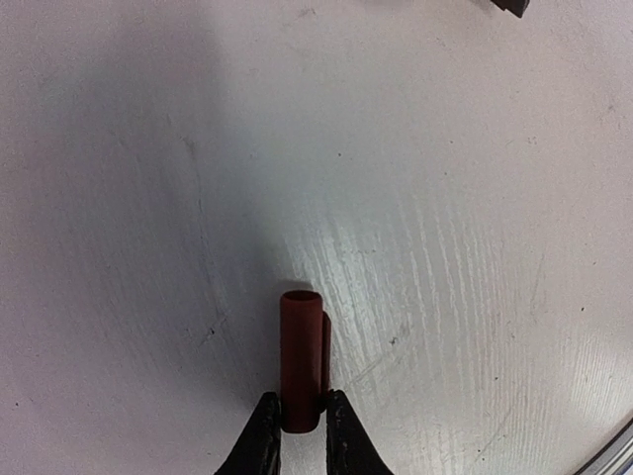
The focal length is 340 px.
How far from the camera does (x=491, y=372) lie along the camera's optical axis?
110 millimetres

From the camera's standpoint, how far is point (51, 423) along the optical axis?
0.273 ft

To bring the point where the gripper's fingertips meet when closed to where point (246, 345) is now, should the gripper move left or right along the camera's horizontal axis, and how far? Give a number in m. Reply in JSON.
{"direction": "left", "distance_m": 0.018}

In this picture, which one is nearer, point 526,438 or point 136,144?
point 136,144

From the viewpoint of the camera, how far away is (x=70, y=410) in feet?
0.276

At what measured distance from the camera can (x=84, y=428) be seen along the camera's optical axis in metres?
0.086

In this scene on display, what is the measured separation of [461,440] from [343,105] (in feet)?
0.450

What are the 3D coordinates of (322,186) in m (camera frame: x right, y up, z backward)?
(0.004, 0.012, -0.089)

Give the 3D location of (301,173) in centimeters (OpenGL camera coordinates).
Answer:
(-0.2, 1.5, -8.8)

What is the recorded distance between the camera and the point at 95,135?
3.01 inches

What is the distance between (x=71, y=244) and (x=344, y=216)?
7.8 centimetres

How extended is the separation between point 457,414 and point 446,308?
4.9 cm

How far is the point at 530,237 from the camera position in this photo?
104 millimetres

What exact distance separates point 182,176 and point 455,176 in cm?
7.9

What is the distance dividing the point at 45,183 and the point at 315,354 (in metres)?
0.089

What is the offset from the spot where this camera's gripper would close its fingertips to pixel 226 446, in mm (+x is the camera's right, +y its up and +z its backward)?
(-28, -20, -1)

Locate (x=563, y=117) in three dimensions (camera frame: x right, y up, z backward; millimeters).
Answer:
(101, 45, -101)

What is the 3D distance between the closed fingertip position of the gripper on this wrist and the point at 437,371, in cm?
4.6

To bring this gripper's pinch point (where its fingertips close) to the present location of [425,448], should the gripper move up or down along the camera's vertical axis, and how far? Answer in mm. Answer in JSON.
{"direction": "down", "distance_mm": 35}

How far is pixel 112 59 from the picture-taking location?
74 mm

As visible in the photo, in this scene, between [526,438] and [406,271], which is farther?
[526,438]

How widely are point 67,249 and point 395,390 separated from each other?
0.111m

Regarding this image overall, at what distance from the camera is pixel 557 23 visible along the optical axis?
97mm

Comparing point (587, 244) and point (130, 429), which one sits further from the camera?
point (587, 244)

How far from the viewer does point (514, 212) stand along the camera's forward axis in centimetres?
10.2
